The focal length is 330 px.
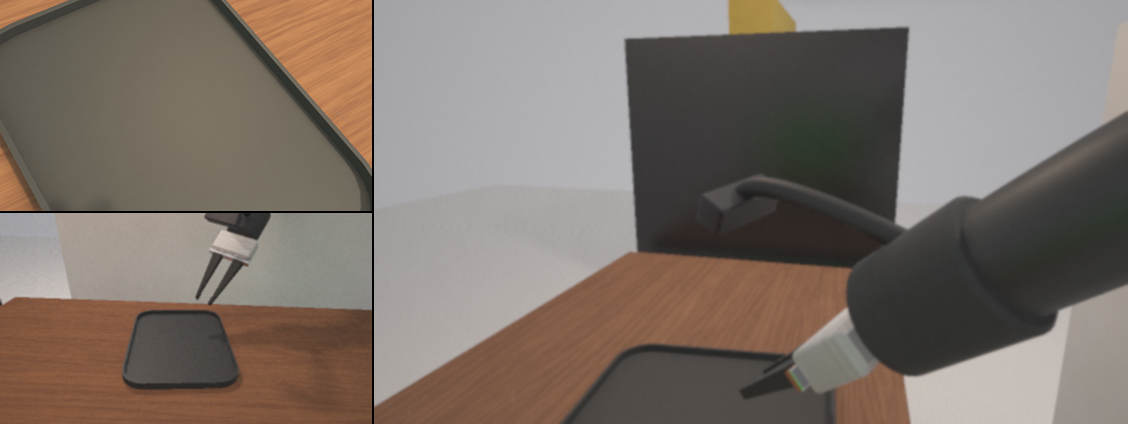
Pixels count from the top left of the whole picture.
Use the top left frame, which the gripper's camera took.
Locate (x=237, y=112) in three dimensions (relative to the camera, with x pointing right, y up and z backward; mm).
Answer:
(38, -5, -243)

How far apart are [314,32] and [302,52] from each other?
0.03 meters

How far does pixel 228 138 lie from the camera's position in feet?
0.76

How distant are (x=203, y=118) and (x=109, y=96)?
68mm

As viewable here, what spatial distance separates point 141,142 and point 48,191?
65 millimetres

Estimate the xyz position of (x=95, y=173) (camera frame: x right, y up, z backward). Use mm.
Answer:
(-57, -43, -207)

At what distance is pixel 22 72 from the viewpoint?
0.23 m

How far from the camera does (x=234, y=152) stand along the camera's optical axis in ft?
0.75

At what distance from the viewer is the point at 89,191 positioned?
20.2cm

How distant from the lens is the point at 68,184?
0.20 metres

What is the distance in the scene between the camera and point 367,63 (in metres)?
0.29

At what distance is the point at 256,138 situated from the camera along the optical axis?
0.776 ft

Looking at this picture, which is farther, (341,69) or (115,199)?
(341,69)

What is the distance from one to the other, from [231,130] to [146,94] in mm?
66

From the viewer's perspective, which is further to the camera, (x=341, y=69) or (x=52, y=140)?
(x=341, y=69)

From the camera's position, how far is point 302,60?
276 mm

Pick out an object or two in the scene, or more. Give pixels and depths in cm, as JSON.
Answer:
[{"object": "tray", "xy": [168, 122], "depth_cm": 23.0}]
